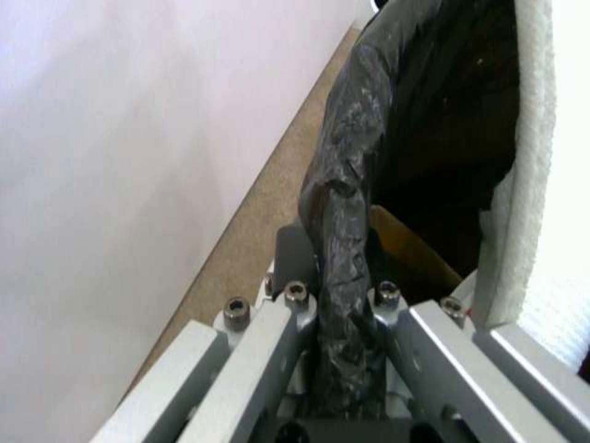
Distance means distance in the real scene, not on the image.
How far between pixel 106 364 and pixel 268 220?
0.33 m

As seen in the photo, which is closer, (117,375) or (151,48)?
(151,48)

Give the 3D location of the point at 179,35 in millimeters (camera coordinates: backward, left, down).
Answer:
(-361, 138, -164)

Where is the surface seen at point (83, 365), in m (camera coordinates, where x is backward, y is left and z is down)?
(-0.376, 0.264, 0.137)

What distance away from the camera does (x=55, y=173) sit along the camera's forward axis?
0.907 feet

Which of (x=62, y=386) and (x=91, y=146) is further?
(x=62, y=386)

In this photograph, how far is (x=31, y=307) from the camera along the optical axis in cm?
29.4

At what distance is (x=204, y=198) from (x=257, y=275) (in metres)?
0.15

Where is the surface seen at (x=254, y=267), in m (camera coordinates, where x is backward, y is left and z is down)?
(-0.578, 0.078, 0.069)

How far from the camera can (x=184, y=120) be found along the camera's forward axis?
1.343ft

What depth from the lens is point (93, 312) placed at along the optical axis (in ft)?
1.20

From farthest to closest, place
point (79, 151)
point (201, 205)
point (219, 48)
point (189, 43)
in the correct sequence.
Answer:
point (201, 205)
point (219, 48)
point (189, 43)
point (79, 151)

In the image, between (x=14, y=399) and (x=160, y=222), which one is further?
(x=160, y=222)

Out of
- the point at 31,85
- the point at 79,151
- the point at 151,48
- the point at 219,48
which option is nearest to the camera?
the point at 31,85

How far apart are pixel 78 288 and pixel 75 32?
0.20 m

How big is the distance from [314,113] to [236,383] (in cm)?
76.2

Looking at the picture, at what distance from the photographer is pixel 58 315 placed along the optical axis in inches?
12.75

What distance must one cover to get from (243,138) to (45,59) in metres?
0.34

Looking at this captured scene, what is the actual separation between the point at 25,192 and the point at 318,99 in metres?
0.67

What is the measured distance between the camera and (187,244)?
50.0cm

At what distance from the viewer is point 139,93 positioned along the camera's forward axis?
33.4cm

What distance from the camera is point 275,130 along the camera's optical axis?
687mm

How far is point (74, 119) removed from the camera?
0.910 feet
